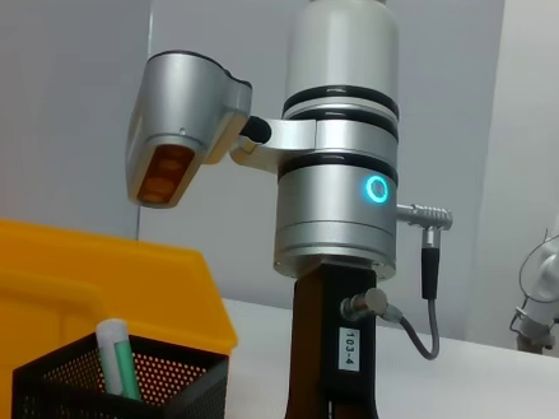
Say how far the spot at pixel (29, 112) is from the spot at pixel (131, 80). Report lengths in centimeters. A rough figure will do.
Straight line: 20 cm.
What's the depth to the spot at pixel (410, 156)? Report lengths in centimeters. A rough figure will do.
Around 87 cm.
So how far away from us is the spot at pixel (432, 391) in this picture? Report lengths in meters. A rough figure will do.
Its depth is about 0.67 m.
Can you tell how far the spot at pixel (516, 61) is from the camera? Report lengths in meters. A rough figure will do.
Maybe 2.55 m.
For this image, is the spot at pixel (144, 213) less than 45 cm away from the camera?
no
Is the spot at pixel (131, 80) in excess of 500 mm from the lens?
yes
